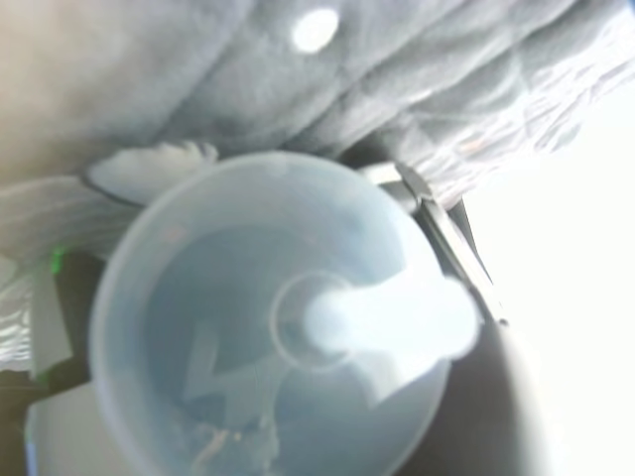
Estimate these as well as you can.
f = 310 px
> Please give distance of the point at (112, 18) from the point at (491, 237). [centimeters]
Around 40.7 cm.
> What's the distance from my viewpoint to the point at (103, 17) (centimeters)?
4.0 cm or so.
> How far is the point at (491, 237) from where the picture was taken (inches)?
Its depth is about 15.1 in.
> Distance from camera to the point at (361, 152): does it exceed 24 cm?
no
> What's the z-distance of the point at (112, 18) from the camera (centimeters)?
About 4.1 cm from the camera.
